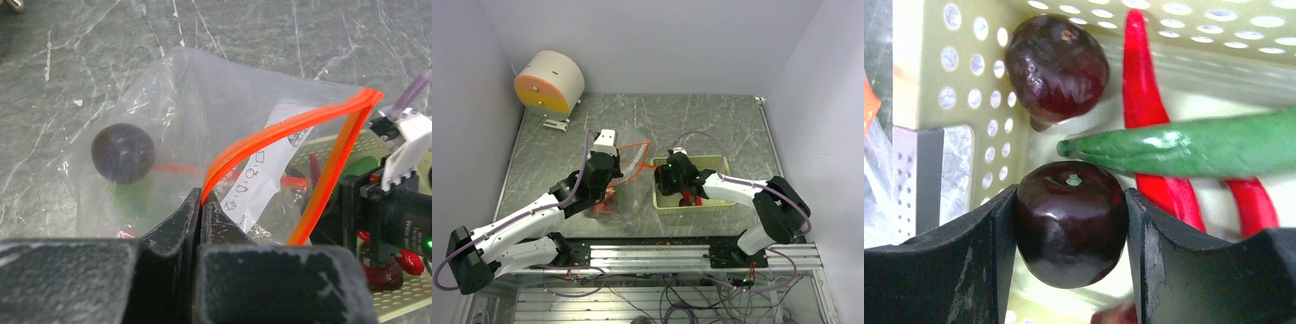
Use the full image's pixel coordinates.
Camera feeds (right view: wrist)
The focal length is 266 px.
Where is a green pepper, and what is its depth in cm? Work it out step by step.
Pixel: (1188, 145)
Edges: (1175, 122), (1182, 176)
Span in the image = √((1182 - 1175)² + (176 - 122)²) = 54 px
Real span ≈ 2.4 cm
Distance = focal length × real span / span in the image = 266 × 2.4 / 54 = 11.8 cm
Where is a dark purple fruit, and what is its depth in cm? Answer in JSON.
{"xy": [1070, 226], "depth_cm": 11.3}
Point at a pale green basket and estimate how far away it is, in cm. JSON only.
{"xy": [965, 87], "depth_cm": 11.0}
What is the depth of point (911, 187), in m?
0.10
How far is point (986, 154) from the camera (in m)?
0.14
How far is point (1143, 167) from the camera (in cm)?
12.4
